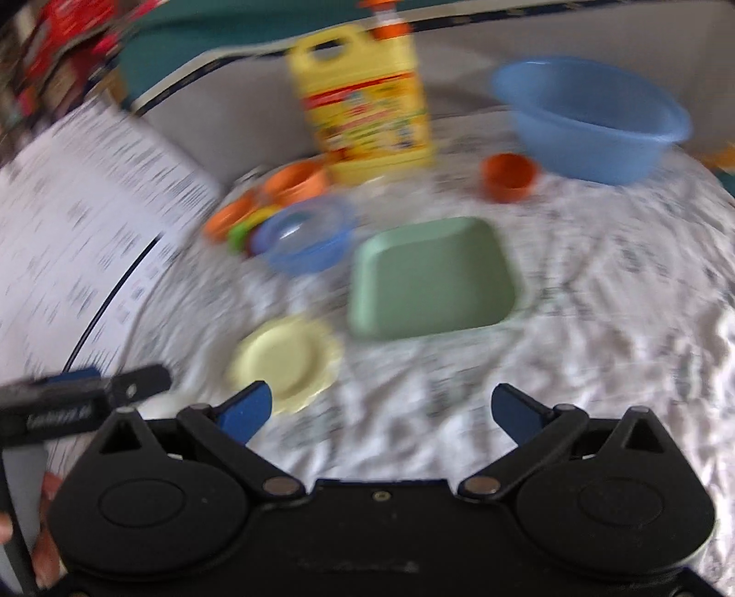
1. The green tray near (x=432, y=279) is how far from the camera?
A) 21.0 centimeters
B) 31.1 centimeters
B)
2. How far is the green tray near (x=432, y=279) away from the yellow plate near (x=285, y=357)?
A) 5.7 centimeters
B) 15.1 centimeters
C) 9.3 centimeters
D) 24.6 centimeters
B)
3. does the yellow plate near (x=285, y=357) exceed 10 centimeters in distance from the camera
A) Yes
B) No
A)
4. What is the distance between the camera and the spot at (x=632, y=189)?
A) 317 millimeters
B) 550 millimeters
A)
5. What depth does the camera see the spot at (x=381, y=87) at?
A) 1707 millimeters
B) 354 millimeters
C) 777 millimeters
B)
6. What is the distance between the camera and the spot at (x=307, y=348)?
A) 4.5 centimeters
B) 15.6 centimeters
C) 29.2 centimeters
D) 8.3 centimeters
C)
